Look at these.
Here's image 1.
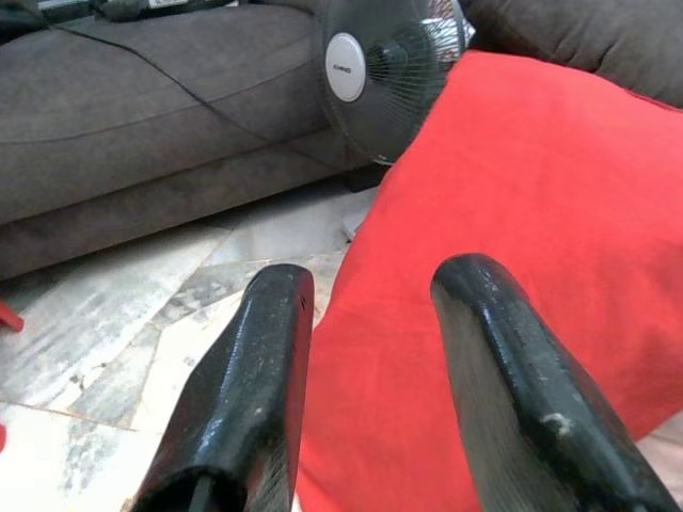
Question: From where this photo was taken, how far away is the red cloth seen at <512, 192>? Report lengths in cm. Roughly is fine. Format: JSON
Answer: {"answer_cm": 37}

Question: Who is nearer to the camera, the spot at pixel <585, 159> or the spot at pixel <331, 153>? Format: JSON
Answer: {"answer": "spot at pixel <585, 159>"}

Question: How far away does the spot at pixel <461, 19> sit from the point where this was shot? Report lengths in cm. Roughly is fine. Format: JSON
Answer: {"answer_cm": 57}

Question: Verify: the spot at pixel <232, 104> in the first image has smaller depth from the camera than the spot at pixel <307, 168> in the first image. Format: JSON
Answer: {"answer": true}

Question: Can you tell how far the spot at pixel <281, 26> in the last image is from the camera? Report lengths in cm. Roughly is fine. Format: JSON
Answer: {"answer_cm": 84}

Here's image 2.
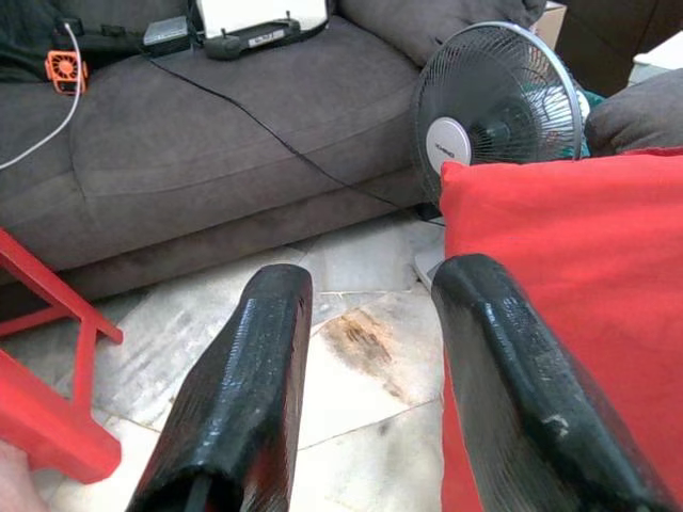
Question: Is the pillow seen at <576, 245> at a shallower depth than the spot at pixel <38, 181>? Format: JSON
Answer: {"answer": true}

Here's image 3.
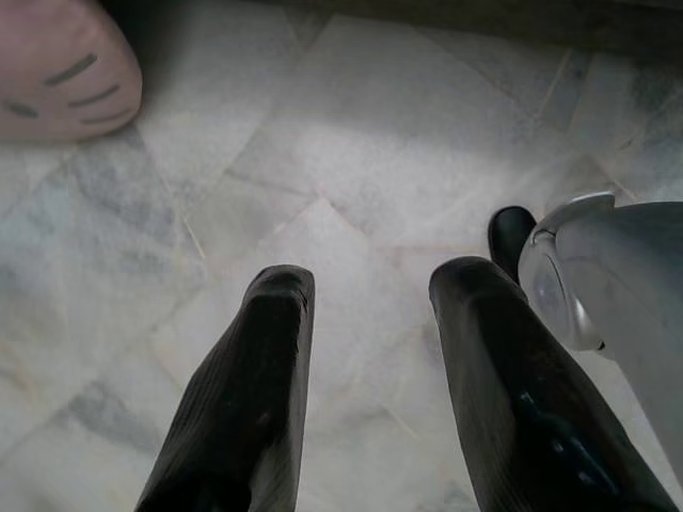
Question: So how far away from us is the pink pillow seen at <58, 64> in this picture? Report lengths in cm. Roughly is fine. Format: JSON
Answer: {"answer_cm": 51}

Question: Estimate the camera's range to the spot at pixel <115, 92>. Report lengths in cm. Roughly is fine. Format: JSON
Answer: {"answer_cm": 59}

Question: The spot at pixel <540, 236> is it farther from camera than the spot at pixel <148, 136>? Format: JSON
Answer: {"answer": false}

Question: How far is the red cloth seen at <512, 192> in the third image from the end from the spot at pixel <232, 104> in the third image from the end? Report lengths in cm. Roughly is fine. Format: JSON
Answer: {"answer_cm": 60}

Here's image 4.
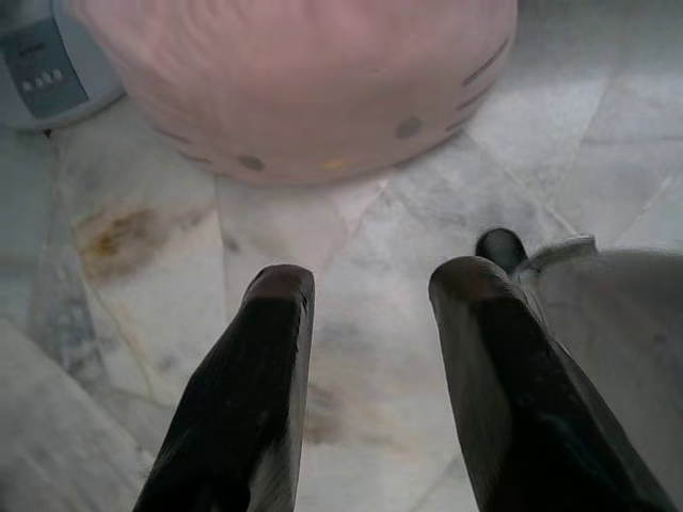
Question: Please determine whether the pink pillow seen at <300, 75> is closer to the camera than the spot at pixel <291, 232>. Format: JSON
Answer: {"answer": true}

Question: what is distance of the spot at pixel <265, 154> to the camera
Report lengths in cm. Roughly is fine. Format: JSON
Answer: {"answer_cm": 48}

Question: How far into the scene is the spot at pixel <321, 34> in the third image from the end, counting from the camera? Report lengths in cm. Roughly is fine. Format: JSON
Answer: {"answer_cm": 93}

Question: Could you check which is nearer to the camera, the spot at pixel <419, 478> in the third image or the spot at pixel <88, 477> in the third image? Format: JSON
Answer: {"answer": "spot at pixel <419, 478> in the third image"}

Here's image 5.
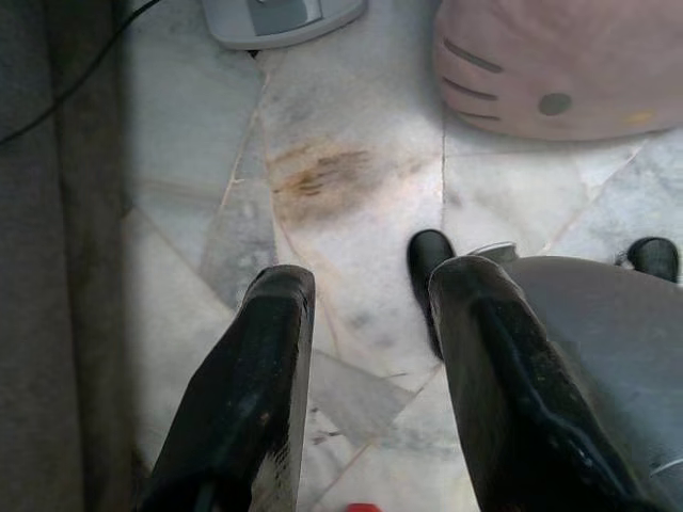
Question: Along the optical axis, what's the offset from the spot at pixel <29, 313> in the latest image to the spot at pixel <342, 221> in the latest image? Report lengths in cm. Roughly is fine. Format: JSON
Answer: {"answer_cm": 24}

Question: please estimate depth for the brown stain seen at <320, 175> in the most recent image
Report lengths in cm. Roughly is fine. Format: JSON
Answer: {"answer_cm": 63}

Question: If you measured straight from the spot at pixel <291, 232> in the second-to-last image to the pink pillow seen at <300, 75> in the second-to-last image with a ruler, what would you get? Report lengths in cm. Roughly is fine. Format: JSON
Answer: {"answer_cm": 31}

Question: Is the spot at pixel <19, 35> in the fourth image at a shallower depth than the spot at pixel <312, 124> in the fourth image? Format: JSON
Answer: {"answer": false}

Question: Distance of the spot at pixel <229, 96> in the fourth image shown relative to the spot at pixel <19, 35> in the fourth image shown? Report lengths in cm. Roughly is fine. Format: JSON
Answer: {"answer_cm": 46}

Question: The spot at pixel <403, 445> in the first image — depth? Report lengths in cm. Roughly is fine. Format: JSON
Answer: {"answer_cm": 41}

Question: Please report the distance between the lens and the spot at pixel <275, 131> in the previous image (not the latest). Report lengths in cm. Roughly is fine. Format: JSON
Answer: {"answer_cm": 44}

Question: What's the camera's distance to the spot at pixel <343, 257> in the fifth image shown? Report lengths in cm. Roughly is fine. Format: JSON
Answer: {"answer_cm": 64}

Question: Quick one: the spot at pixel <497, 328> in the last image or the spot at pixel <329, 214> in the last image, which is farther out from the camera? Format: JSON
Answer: {"answer": "spot at pixel <329, 214> in the last image"}

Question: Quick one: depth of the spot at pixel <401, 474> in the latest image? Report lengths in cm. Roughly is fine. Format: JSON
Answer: {"answer_cm": 66}

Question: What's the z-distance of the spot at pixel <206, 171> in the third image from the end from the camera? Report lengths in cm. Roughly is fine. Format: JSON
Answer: {"answer_cm": 66}

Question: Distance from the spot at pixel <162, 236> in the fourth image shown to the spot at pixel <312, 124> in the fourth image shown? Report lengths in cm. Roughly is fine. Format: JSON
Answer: {"answer_cm": 37}

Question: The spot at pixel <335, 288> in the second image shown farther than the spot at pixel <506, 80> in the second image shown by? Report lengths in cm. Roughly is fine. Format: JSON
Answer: {"answer_cm": 39}

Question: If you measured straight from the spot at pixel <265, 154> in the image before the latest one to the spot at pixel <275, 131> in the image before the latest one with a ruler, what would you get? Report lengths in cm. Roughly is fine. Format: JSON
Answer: {"answer_cm": 5}

